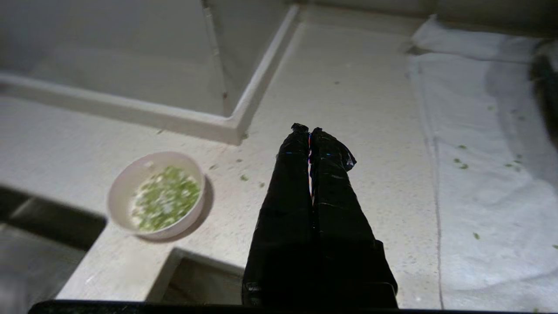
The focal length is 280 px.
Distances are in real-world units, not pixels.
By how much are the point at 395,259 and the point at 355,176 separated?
0.124 m

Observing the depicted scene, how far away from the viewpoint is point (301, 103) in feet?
1.690

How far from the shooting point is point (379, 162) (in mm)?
430

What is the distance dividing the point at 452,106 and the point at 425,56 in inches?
5.73

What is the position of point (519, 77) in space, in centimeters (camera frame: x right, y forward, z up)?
(44.5, 52.2, 15.6)

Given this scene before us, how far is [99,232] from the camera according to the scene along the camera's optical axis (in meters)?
0.438

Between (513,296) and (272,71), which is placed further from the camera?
(272,71)

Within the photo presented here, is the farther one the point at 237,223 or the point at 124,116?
the point at 124,116

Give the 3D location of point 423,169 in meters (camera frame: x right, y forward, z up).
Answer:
(0.214, 0.420, -0.012)

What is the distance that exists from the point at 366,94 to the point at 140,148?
0.406 metres

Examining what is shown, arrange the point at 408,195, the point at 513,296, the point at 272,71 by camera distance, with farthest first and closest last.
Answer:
the point at 272,71 > the point at 408,195 > the point at 513,296

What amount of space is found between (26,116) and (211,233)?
16.79 inches

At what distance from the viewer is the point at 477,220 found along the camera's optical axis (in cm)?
36.7

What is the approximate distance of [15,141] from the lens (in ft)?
1.534

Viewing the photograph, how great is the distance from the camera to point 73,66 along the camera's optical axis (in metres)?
0.439

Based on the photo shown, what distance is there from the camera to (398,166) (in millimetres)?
425

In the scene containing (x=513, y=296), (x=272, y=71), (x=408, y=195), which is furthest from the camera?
(x=272, y=71)

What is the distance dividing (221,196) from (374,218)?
0.690 ft

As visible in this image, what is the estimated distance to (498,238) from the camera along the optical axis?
351mm

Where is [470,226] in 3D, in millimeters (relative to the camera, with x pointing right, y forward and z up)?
(245, 362, -84)

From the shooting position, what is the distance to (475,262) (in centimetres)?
33.4

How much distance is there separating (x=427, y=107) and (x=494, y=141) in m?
0.114
